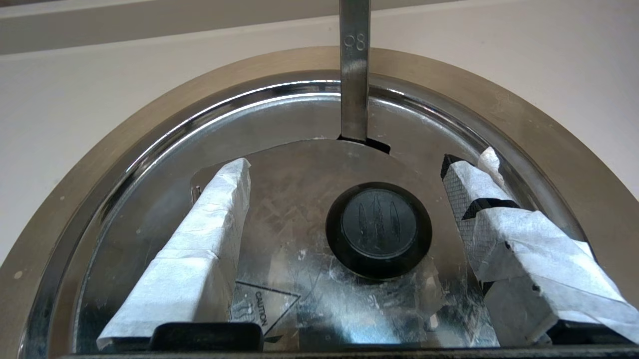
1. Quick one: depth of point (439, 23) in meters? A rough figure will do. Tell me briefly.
0.23 metres from the camera.
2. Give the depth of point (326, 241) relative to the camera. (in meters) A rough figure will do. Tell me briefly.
0.15 metres or so.
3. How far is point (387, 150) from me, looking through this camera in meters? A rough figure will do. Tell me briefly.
0.18 metres or so.
